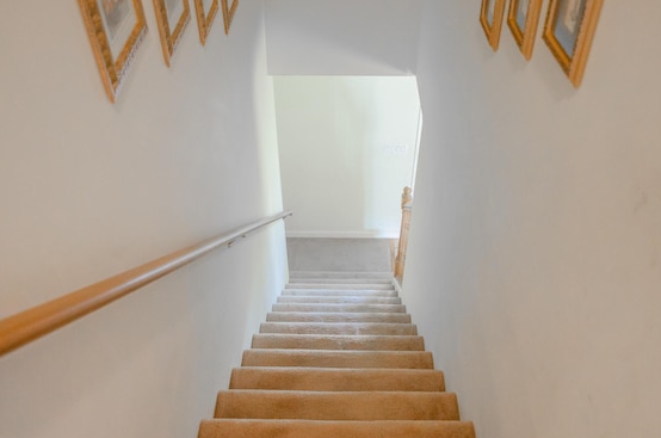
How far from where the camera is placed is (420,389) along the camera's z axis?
6.37ft

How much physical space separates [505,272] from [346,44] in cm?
285

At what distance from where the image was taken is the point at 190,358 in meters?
1.45

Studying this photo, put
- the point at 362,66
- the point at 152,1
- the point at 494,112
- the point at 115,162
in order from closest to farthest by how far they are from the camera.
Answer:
the point at 115,162 < the point at 152,1 < the point at 494,112 < the point at 362,66

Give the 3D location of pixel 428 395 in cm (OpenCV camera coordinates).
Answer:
(45, 82, 177)

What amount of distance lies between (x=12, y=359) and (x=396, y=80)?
18.4 feet

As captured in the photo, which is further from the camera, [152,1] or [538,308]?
[152,1]

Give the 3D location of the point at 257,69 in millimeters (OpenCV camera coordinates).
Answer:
(-560, -1140, 3048)

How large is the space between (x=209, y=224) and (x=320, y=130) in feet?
14.7

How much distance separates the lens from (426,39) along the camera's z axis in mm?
3125

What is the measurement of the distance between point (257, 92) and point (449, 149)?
5.21 ft

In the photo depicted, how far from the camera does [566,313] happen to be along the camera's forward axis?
0.88m

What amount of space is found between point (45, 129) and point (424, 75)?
2.91 metres

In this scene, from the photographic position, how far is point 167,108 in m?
1.31

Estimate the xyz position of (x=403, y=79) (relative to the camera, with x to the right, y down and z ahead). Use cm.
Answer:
(105, -198, 559)

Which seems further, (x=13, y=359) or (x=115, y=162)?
(x=115, y=162)

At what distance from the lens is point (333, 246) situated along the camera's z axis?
6.60m

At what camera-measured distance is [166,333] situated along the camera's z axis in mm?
1242

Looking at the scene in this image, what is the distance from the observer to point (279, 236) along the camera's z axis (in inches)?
160

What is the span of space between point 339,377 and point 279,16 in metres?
2.95

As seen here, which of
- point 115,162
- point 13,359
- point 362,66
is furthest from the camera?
point 362,66

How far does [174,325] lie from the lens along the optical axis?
1.31 m

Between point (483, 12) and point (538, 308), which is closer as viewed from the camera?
point (538, 308)
